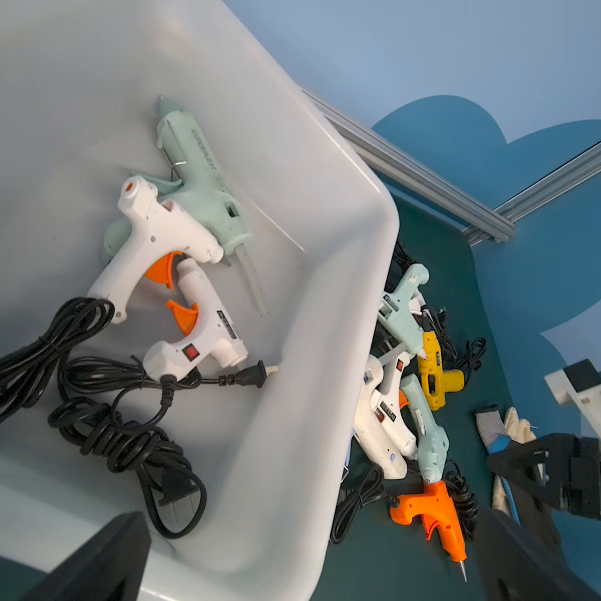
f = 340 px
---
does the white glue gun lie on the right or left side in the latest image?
left
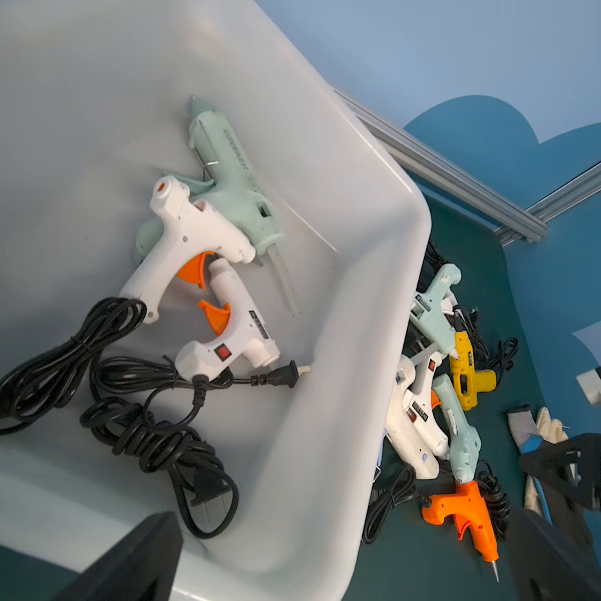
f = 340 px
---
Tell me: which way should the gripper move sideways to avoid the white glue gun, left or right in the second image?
right
